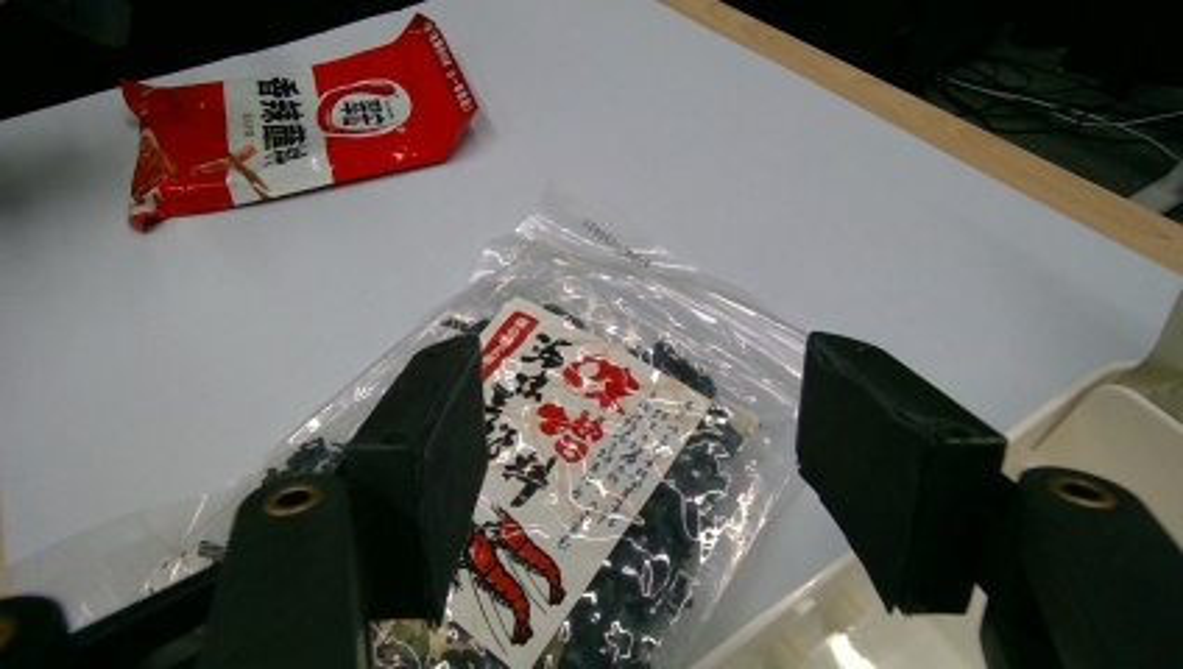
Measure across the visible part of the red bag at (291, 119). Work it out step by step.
Real span ≈ 20.3 cm
Endpoints: (140, 154), (464, 80)
Span in pixels = √((464 - 140)² + (154 - 80)²) = 332 px
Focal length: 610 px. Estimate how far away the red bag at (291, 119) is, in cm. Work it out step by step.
Distance from the camera = focal length · real span / span in pixels = 610 · 20.3 / 332 = 37.3 cm
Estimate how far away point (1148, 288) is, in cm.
30.2
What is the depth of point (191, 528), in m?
0.234
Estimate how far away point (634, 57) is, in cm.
46.3
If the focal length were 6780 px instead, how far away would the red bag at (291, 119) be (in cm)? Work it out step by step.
Distance from the camera = focal length · real span / span in pixels = 6780 · 20.3 / 332 = 414.6 cm
